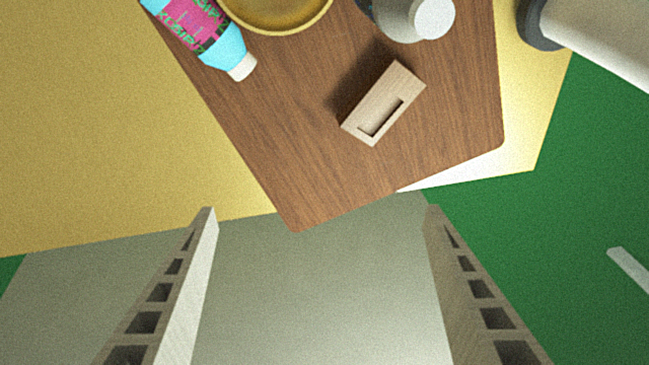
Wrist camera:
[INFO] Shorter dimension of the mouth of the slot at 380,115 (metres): 0.026
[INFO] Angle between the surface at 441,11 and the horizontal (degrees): 0
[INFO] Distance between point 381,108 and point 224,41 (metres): 0.191
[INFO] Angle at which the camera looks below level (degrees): 52
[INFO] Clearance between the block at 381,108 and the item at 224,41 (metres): 0.119
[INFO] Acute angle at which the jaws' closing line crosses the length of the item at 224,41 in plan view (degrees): 52
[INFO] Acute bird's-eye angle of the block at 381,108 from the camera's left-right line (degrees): 52
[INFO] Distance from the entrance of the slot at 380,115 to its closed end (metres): 0.006
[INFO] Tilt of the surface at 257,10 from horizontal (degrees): 41
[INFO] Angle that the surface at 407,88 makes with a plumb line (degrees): 90
